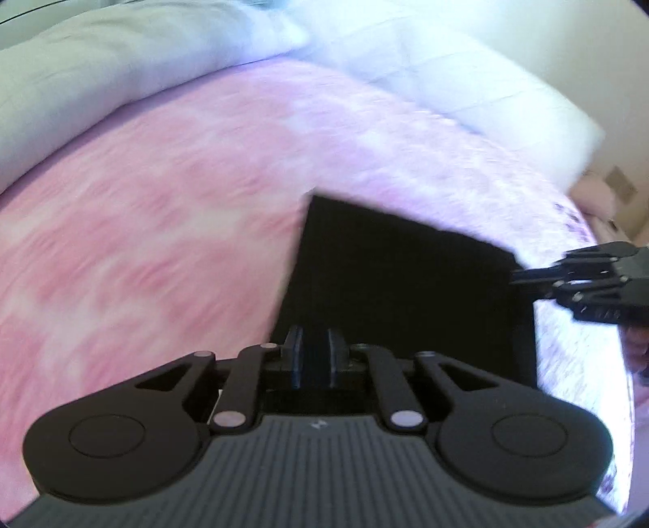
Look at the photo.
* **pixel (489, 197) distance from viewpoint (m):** 0.46
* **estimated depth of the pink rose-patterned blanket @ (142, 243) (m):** 0.24
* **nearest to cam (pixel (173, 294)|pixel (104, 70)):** pixel (173, 294)
